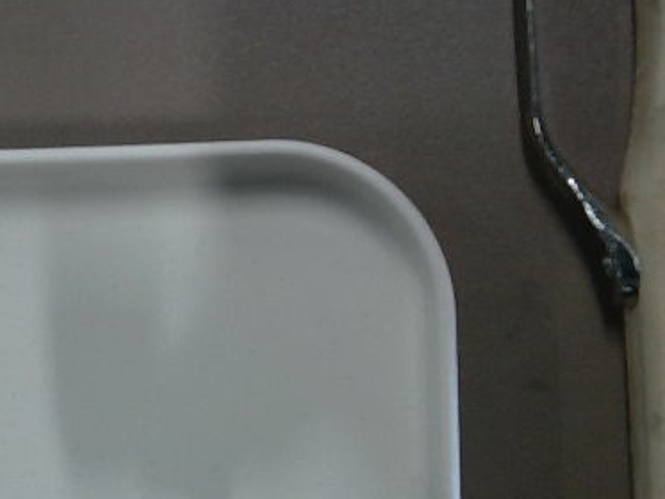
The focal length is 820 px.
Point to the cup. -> I can't see the cup here.
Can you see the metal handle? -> Yes
